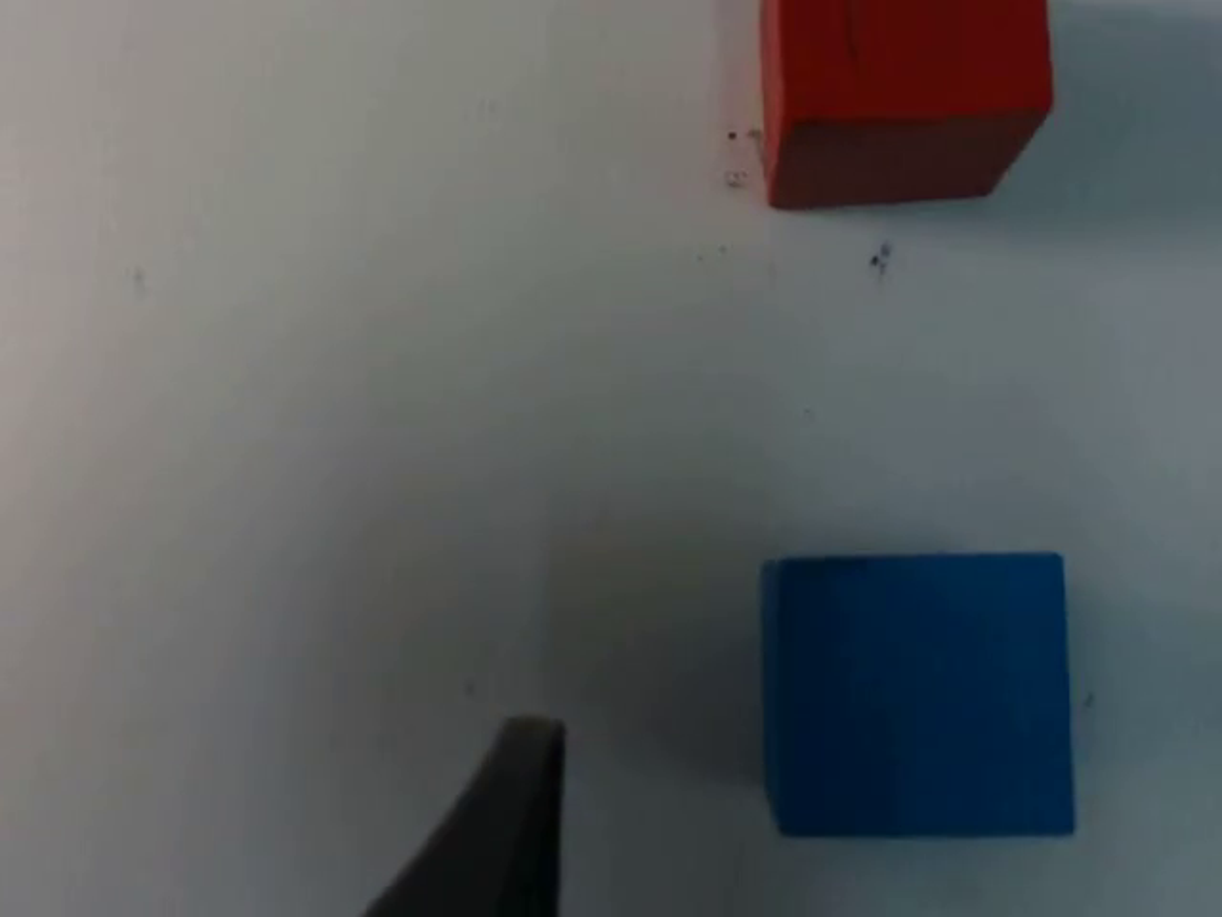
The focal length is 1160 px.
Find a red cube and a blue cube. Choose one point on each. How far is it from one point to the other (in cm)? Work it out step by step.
Red cube: at (898, 100), depth ~ 22.1 cm
Blue cube: at (919, 669), depth ~ 20.6 cm
Gap across the image ~ 10.5 cm
Depth gap = 22.1 - 20.6 = 1.5 cm
Total distance = sqrt(gap across the image**2 + depth gap**2) = sqrt(10.5**2 + 1.5**2) = 10.6 cm
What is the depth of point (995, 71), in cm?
22.0
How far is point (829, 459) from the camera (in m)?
0.263
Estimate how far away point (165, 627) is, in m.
0.270
